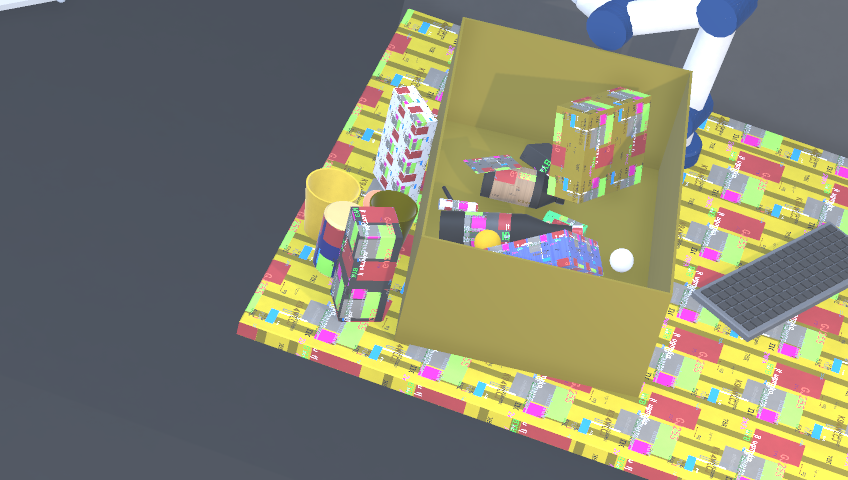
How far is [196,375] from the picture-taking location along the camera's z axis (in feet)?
20.84

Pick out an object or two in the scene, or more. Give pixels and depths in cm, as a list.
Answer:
- keyboard [780, 283]: 550.9 cm
- box [599, 144]: 546.2 cm

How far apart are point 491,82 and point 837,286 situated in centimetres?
68.2

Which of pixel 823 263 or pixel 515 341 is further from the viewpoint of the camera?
pixel 823 263

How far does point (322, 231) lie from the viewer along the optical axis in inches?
207.64

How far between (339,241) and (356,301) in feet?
0.36

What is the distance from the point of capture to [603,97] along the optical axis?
5.52m

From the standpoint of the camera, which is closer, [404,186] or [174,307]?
[404,186]

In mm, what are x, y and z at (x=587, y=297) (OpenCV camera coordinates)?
(255, 90, 5127)

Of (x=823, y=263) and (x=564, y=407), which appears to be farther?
(x=823, y=263)

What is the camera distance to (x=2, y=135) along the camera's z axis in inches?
267.16

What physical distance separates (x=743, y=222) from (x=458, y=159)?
1.645 feet

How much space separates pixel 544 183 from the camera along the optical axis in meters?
5.51

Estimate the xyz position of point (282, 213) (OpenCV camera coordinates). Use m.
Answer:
(-0.291, -0.055, 6.777)

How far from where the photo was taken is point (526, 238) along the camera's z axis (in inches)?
209.43

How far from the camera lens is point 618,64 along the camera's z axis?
557.4cm

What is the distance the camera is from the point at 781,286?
5.50 m

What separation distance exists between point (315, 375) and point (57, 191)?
0.70m
